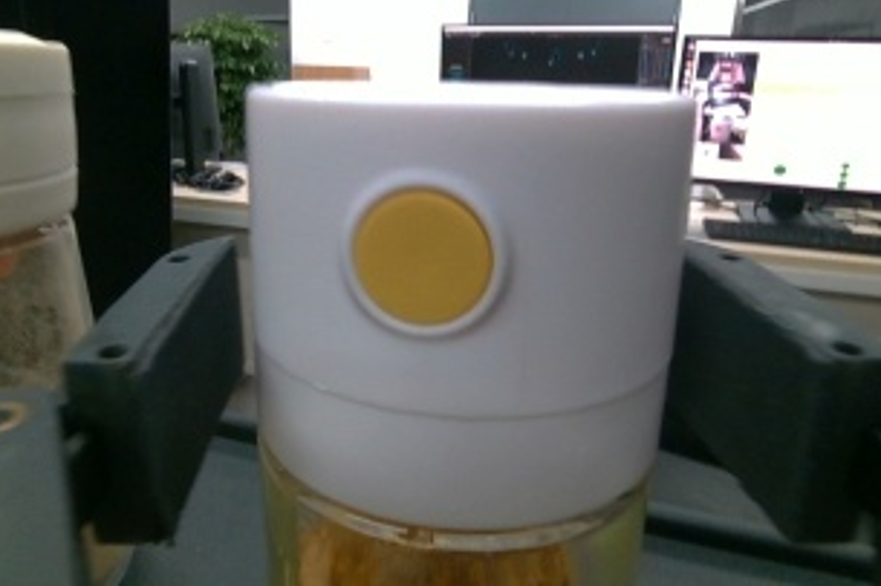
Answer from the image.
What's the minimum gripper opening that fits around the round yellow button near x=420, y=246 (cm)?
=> 1.3 cm
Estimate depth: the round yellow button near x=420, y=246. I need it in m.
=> 0.059 m
